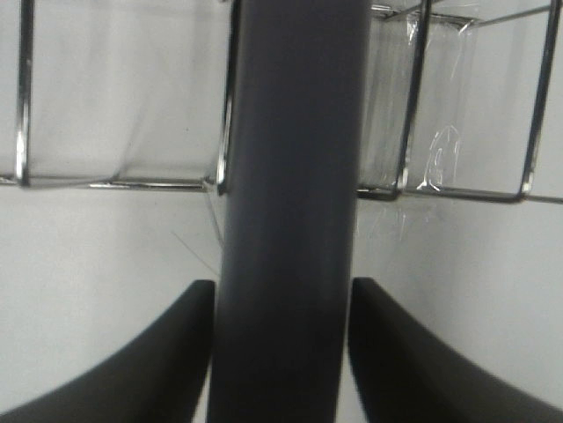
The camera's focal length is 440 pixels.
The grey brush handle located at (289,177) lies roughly 0.047 metres from the fingertips.
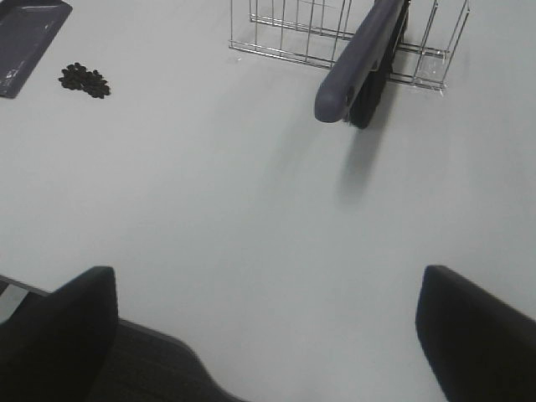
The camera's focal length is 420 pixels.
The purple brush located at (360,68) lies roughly 0.283 metres from the fingertips.
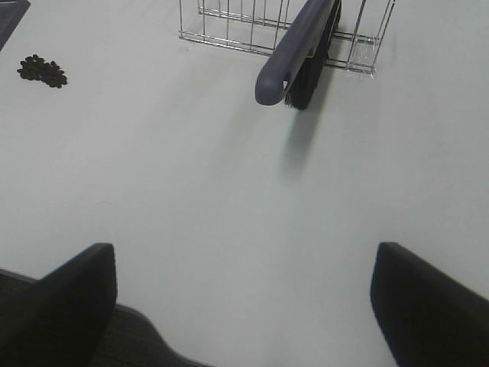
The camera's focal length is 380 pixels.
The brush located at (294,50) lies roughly 0.281 metres from the fingertips.
